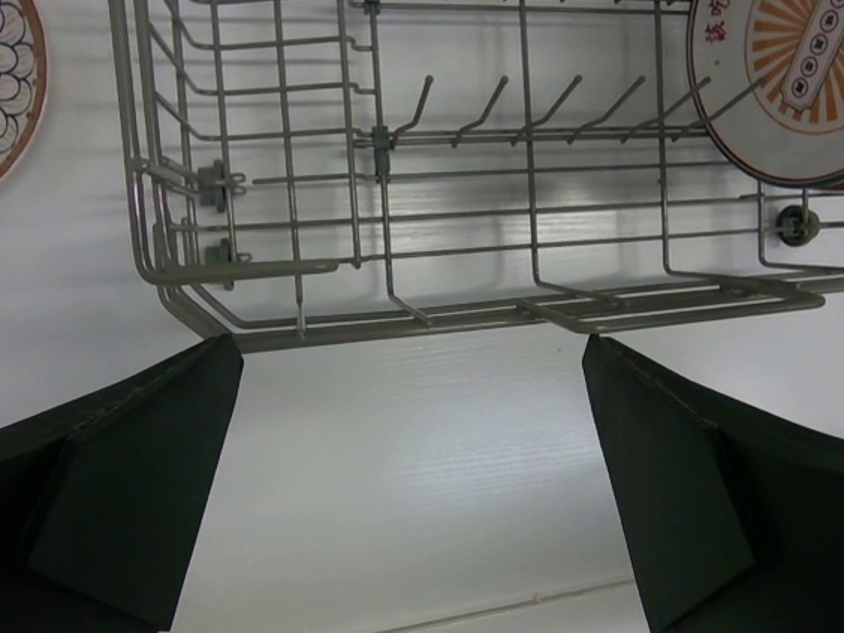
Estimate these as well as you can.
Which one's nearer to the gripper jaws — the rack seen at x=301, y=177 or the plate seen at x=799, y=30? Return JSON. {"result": "rack"}
